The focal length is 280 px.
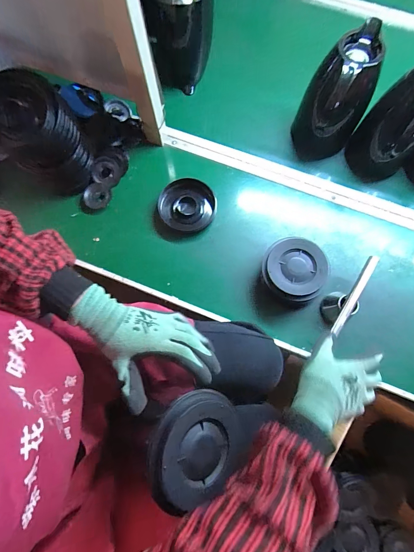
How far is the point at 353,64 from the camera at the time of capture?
448mm

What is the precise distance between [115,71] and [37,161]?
248mm

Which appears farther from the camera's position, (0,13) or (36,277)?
(0,13)

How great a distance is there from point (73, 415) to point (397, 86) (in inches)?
28.87

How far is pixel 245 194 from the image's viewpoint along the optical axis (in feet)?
2.017

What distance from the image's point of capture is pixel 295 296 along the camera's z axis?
0.513m

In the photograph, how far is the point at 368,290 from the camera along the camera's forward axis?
56.7 centimetres

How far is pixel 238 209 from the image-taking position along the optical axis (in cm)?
61.1

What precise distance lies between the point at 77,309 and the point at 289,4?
871 millimetres

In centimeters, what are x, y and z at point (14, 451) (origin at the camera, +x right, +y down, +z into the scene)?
(-15.5, 14.1, 22.6)

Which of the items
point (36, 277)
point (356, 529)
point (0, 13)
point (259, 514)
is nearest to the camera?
point (259, 514)

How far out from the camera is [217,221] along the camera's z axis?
60.7cm

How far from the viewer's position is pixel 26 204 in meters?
0.609

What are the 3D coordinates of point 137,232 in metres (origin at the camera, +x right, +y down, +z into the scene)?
(-0.148, -0.094, 0.603)

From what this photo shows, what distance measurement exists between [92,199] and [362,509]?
0.945 metres

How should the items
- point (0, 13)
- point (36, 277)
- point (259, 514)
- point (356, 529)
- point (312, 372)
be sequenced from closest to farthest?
point (259, 514)
point (36, 277)
point (312, 372)
point (0, 13)
point (356, 529)

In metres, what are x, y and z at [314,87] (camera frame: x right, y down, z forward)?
(0.208, -0.365, 0.545)

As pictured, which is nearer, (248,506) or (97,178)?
(248,506)

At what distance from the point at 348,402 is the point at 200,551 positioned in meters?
0.222

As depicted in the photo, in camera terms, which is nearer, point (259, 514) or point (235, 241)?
point (259, 514)

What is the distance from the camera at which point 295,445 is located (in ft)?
0.914

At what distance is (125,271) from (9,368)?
0.336 meters

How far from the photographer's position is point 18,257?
12.22 inches
